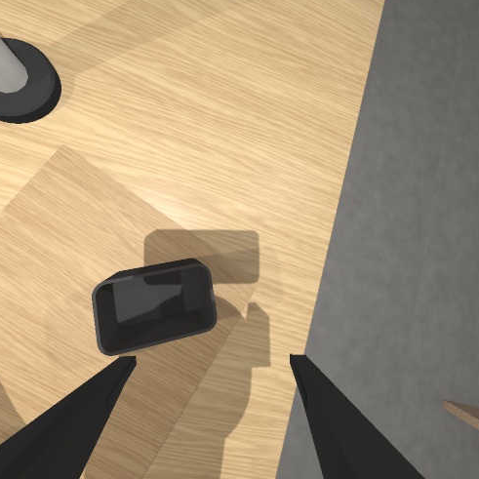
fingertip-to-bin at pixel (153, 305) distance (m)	0.23
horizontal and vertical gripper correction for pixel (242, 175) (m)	right by 0.02, up by 0.10
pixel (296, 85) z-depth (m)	0.40
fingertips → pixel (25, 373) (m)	0.29
